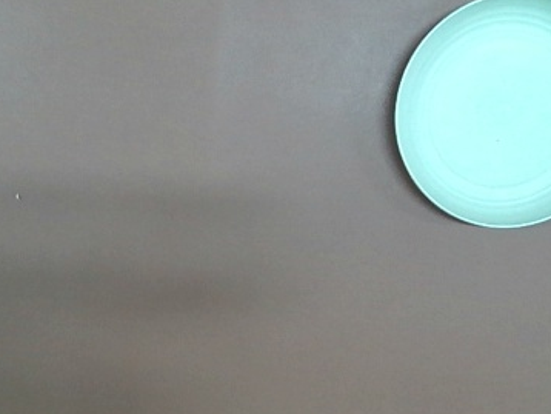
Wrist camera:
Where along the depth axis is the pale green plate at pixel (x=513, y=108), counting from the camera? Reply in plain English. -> It's 603 millimeters away.
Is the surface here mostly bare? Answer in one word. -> Yes
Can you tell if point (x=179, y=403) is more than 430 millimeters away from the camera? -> Yes
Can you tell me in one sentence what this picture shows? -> A pale mint-green round plate, partly cut off by the right edge, rests on a plain greyish-brown surface.
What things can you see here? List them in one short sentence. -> There is a pale green plate, a greyish-brown surface and a tiny white speck.
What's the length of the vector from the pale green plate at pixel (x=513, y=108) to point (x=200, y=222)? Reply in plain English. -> Approximately 339 millimeters.
